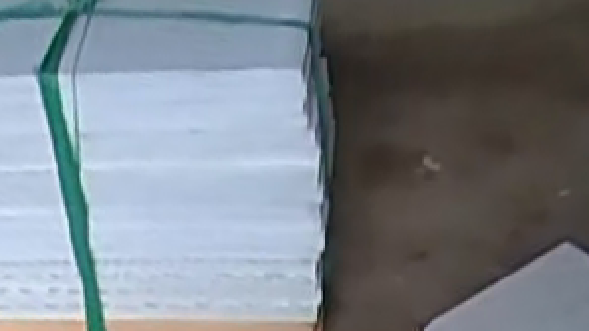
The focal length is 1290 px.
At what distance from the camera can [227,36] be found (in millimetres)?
821

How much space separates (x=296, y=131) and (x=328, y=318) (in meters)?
0.159

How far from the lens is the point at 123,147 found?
81.7 cm

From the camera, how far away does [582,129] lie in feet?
3.931

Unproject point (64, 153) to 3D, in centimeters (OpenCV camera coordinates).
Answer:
(-14.7, -0.8, 81.9)

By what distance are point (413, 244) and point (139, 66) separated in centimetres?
31.3

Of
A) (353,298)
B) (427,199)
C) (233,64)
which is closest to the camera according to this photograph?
(233,64)

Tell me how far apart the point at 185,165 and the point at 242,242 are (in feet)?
0.218

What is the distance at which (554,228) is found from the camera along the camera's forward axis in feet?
3.636

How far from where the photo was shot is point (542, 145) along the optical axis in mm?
1142

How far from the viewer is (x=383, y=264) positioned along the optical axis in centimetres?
99.1

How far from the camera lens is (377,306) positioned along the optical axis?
3.082 ft

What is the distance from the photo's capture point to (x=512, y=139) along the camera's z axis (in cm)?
116.9

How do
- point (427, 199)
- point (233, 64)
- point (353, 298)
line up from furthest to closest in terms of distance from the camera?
point (427, 199) → point (353, 298) → point (233, 64)

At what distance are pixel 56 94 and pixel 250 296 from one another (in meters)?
0.191

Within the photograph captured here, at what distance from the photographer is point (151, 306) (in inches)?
34.28

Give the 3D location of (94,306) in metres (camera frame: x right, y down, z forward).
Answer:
(-0.136, 0.096, 0.873)

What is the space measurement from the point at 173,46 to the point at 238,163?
0.085 meters

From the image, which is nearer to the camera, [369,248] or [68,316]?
[68,316]

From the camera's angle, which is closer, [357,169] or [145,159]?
[145,159]

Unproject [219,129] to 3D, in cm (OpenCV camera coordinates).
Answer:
(-4.8, -2.3, 81.5)

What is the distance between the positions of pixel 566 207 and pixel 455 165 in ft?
0.324
